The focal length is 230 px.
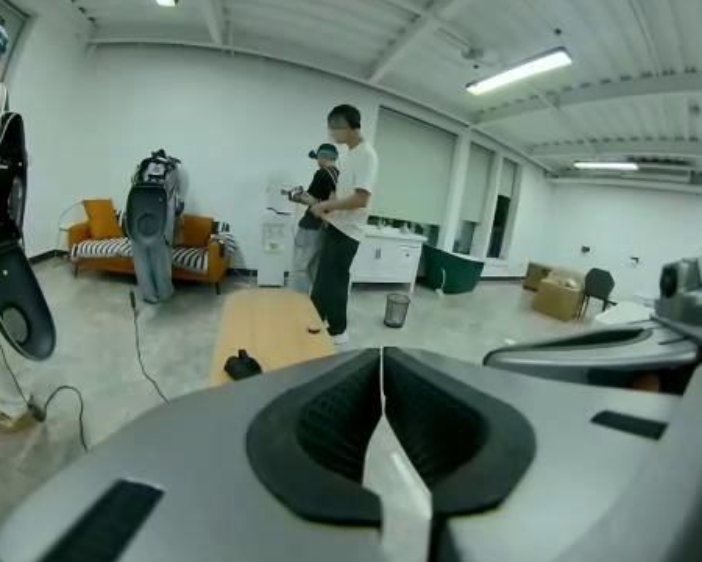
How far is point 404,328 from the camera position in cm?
219.1

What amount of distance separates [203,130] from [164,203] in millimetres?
1288

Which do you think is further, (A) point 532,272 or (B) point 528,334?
(A) point 532,272

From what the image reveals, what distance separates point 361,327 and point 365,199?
1183 mm

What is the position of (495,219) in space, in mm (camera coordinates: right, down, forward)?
(2933, -1194, 4147)

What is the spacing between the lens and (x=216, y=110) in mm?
2067

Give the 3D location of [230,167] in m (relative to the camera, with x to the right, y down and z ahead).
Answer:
(-1.401, -1.225, 2.358)

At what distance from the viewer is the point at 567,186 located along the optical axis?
3787 mm

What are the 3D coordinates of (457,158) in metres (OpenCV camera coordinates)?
(1.743, -1.991, 3.280)

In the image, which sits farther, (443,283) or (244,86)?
(443,283)

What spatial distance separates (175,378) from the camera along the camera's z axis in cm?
118.4

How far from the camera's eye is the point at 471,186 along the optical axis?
12.000 feet

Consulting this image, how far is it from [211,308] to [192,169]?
1568 millimetres

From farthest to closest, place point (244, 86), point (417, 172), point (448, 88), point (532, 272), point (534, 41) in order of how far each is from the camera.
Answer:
point (532, 272) > point (417, 172) > point (448, 88) > point (244, 86) > point (534, 41)

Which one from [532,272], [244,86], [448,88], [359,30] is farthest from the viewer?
[532,272]

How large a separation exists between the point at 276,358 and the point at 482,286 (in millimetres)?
3836

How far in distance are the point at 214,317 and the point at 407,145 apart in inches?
126.98

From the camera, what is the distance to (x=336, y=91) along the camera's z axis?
238.9 cm

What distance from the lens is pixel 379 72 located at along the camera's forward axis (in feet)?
6.748

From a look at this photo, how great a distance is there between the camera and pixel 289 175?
260.1 cm

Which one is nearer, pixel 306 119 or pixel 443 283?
pixel 306 119

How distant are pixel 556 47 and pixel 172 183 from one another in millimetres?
3181

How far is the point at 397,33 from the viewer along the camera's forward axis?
4.910 ft
